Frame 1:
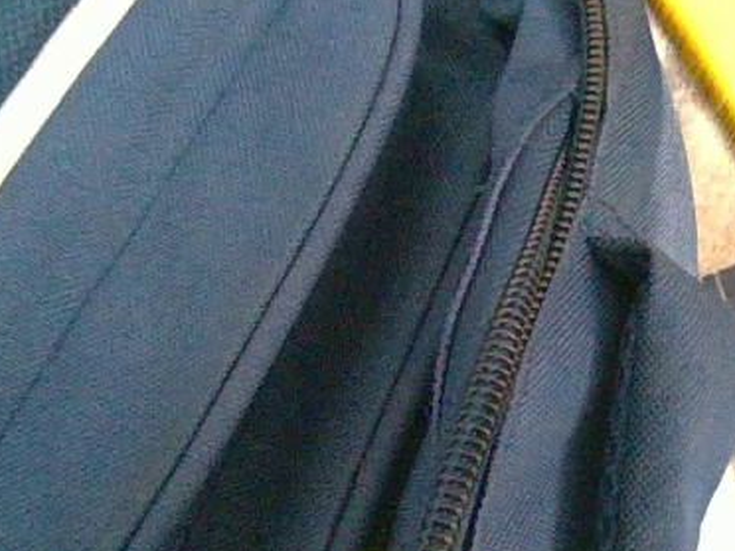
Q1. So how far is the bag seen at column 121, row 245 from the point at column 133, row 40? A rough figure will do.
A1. 4 centimeters

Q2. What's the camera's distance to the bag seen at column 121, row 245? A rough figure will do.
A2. 16 centimeters

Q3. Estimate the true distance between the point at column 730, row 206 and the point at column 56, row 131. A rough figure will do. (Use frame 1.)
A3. 20 centimeters

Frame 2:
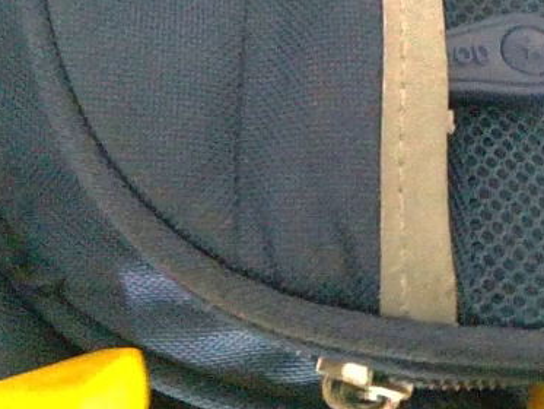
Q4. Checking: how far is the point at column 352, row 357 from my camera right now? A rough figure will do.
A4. 8 centimeters

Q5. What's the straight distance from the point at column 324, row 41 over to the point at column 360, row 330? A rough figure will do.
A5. 4 centimeters

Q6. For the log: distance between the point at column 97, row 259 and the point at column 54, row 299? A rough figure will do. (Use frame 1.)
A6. 1 centimeter

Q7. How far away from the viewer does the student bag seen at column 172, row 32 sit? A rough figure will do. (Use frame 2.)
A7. 9 centimeters

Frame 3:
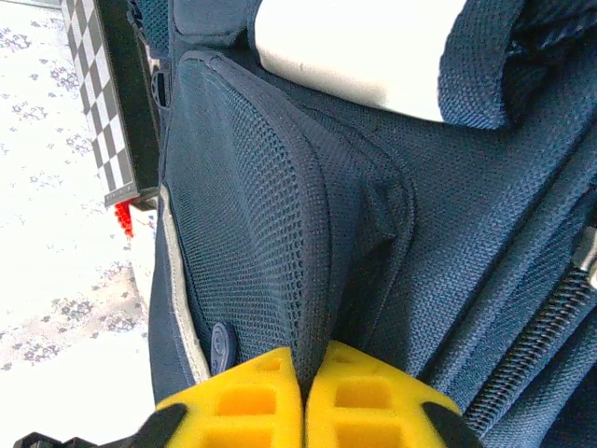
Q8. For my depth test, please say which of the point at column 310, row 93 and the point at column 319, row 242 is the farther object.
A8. the point at column 310, row 93

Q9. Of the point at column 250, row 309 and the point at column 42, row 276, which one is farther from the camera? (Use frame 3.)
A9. the point at column 42, row 276

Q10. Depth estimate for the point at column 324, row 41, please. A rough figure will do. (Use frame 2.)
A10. 9 centimeters

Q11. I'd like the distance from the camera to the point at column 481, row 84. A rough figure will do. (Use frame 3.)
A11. 7 centimeters

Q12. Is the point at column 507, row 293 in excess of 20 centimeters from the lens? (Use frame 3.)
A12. no

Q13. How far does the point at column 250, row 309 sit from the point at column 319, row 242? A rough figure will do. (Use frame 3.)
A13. 5 centimeters

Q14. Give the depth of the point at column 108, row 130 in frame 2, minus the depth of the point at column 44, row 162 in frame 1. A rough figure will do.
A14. -7 centimeters

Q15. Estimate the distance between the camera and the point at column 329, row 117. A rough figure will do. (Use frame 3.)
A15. 11 centimeters

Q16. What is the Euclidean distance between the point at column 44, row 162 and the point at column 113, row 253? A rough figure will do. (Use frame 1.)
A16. 2 centimeters

